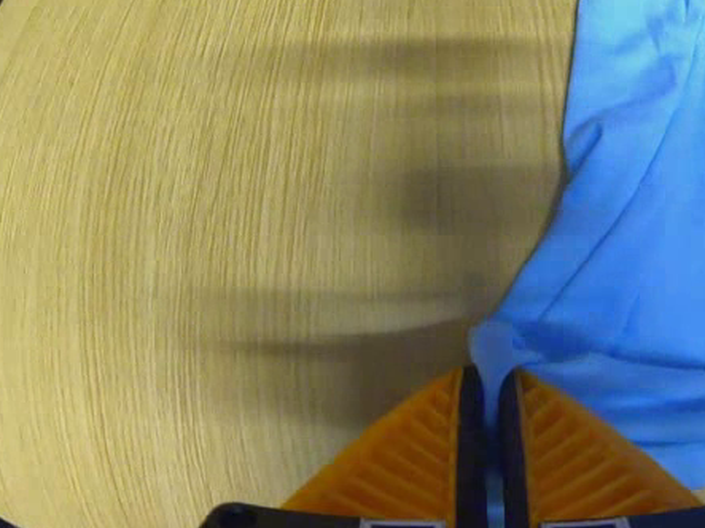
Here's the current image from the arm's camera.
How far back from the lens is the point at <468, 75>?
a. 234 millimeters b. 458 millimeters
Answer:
a
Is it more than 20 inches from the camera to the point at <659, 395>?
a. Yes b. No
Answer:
b
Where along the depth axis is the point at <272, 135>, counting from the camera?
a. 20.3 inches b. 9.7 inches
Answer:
b
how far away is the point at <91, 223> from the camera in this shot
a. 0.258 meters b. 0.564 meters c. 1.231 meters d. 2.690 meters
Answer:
a
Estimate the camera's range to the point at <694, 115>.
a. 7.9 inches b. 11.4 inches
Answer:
a
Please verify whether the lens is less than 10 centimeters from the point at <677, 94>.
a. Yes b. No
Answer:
b
